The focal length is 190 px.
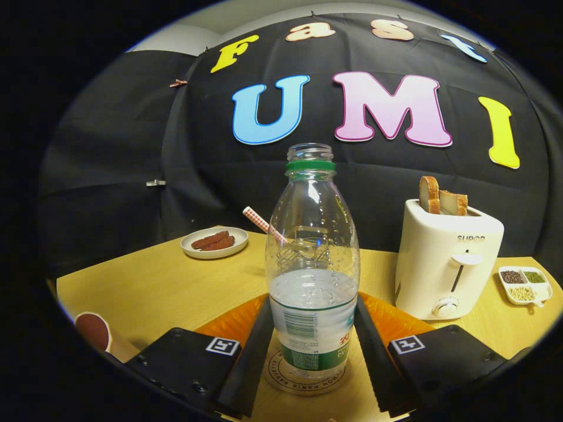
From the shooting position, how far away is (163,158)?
89.7 centimetres

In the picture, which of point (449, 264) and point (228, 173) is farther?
point (228, 173)

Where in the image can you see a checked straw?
[263,224]

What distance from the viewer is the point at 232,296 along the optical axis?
0.283m

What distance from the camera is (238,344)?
6.8cm

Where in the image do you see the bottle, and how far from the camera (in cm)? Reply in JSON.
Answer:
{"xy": [313, 264], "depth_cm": 9.6}

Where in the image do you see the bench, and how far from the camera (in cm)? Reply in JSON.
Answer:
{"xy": [169, 281], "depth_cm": 32.6}

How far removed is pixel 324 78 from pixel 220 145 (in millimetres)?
507

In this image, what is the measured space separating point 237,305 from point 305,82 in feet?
2.356

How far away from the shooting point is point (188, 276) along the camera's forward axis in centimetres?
34.9

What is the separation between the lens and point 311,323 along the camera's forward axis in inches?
3.61

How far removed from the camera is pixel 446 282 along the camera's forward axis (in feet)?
0.433

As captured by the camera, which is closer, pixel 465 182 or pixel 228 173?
pixel 465 182

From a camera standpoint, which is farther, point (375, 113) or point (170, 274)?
point (375, 113)

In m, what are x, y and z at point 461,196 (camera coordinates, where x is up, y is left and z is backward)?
(0.026, -0.224, -0.163)

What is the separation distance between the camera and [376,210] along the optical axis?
0.477 m

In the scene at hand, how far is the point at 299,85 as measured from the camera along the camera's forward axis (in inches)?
20.41

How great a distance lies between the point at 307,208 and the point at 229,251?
39.6cm

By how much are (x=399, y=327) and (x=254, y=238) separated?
1.768 ft

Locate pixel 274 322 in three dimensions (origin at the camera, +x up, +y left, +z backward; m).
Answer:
(-0.087, 0.008, -0.111)
